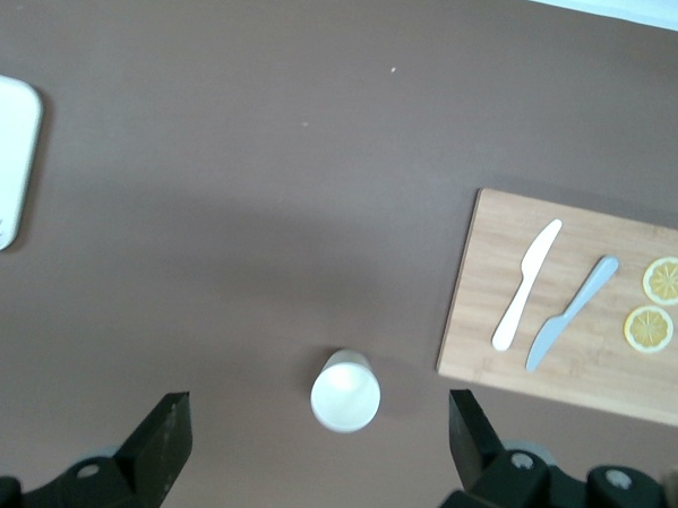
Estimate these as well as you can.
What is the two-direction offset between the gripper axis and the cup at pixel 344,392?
0.9 centimetres right; 15.7 centimetres down
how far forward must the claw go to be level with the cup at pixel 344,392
32.5 centimetres
